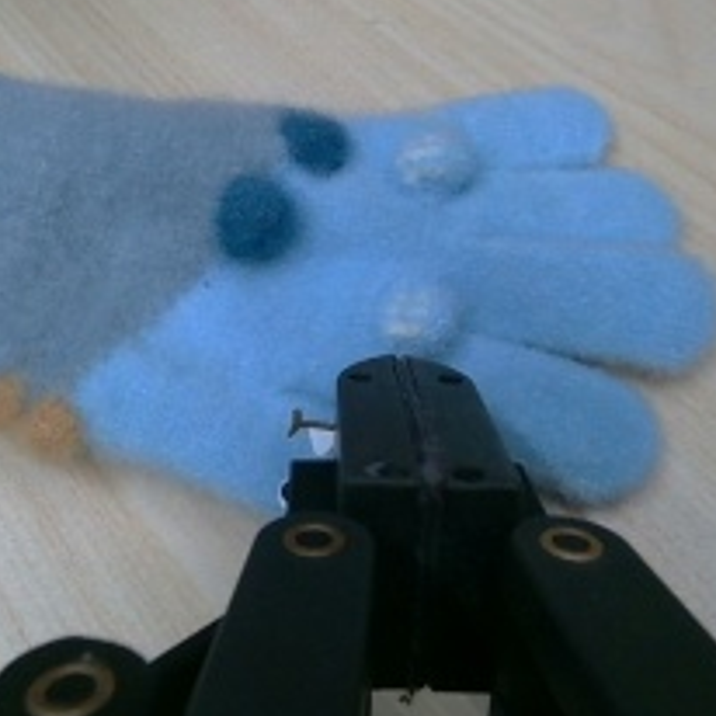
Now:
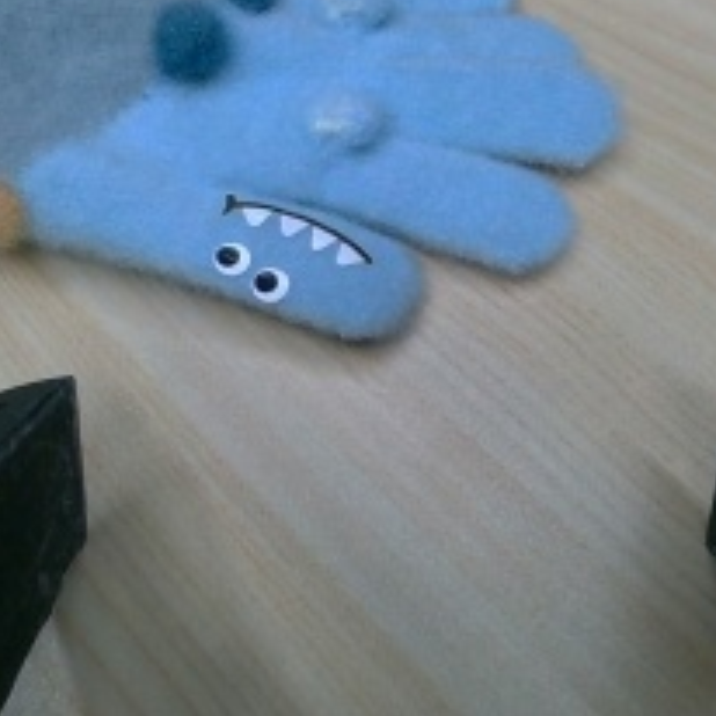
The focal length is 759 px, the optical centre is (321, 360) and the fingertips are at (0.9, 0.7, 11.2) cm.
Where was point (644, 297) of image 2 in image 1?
out of view
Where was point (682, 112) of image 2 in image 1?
out of view
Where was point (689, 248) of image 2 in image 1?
out of view
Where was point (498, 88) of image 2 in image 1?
[590, 278]
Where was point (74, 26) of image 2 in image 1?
[132, 195]
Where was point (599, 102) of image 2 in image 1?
[699, 301]
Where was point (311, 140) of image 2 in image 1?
[383, 344]
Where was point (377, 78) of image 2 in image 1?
[456, 262]
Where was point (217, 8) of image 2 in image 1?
[284, 178]
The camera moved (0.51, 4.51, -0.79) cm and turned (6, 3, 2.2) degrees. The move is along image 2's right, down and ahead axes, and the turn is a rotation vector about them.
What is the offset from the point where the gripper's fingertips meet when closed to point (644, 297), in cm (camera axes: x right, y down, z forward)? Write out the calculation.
Same point in image 1: out of view, so can't triangulate
Estimated depth ≈ 12.0 cm
Right of the camera = (x − centre x) × depth ÷ focal length = (644 − 321) × 12.0 ÷ 759 = 5.1 cm
Down from the camera = (y − centre y) × depth ÷ focal length = (297 − 360) × 12.0 ÷ 759 = -1.0 cm
From the fingertips = (right, down, depth) − fingertips = (5.1, -1.0, 12.0) − (0.9, 0.7, 11.2) = (4.2, -1.7, 0.8) cm
Would closing now pinch that exact spot? maybe
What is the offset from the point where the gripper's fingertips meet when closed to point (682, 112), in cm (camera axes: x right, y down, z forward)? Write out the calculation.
Same point in image 1: out of view, so can't triangulate
Estimated depth ≈ 13.9 cm
Right of the camera = (x − centre x) × depth ÷ focal length = (682 − 321) × 13.9 ÷ 759 = 6.6 cm
Down from the camera = (y − centre y) × depth ÷ focal length = (112 − 360) × 13.9 ÷ 759 = -4.5 cm
From the fingertips = (right, down, depth) − fingertips = (6.6, -4.5, 13.9) − (0.9, 0.7, 11.2) = (5.7, -5.2, 2.7) cm
Would closing now pinch that exact spot? no
